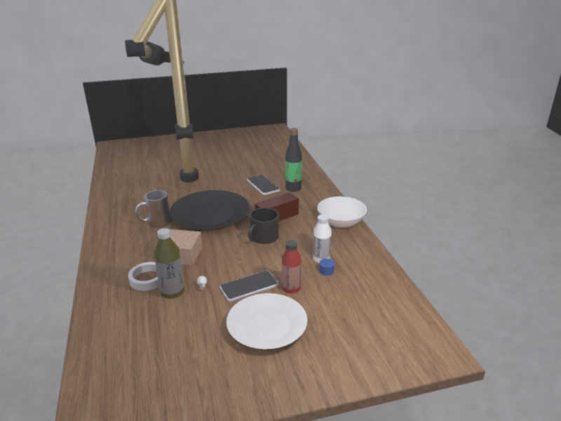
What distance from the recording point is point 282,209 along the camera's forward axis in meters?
1.616

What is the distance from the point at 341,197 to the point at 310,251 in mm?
277

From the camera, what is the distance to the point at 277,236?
5.018 feet

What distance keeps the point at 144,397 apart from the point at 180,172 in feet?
3.335

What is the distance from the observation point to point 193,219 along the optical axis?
5.375 feet

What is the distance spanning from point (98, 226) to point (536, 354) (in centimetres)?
200.8

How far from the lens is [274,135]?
2.313 m

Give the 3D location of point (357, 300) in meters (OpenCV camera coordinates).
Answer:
(0.199, 0.234, 1.280)

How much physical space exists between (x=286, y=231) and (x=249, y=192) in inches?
11.78

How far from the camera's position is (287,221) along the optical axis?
64.16 inches

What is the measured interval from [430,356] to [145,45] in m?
1.358

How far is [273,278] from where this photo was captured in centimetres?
134.9

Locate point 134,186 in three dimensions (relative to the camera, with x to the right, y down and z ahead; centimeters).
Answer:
(-55.0, -8.8, 185.7)

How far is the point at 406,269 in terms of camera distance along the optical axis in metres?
2.869

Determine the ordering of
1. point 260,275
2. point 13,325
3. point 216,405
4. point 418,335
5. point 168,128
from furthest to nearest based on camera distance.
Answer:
point 13,325, point 168,128, point 260,275, point 418,335, point 216,405

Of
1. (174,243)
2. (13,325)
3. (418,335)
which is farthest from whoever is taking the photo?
(13,325)

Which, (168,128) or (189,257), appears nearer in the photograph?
(189,257)

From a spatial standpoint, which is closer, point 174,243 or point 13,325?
point 174,243

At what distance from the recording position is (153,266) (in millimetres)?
1389

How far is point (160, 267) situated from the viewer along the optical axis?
4.085 ft

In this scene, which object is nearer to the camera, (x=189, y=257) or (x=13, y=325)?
(x=189, y=257)

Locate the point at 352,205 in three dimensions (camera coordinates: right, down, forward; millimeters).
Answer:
(241, -18, 1654)

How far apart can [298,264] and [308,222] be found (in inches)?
14.58
